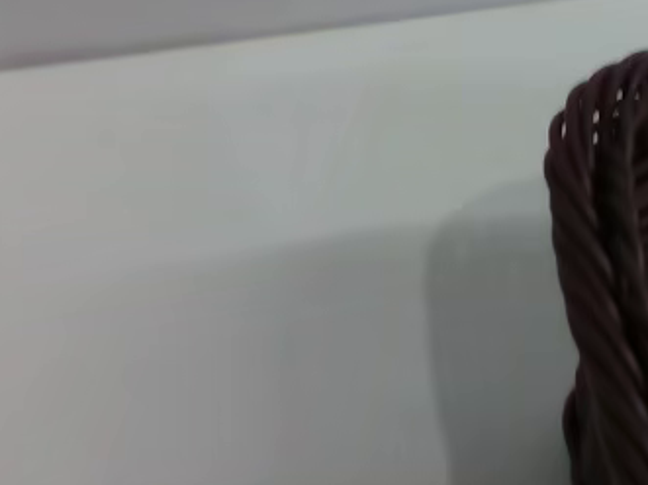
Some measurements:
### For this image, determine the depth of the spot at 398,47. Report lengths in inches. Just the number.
19.4

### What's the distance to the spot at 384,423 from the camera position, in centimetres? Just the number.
39.4

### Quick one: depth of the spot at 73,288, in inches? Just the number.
16.6

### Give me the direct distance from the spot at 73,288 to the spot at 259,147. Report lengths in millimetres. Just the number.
90

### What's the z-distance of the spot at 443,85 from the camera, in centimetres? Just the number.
48.2

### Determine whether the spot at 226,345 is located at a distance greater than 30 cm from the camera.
Yes.

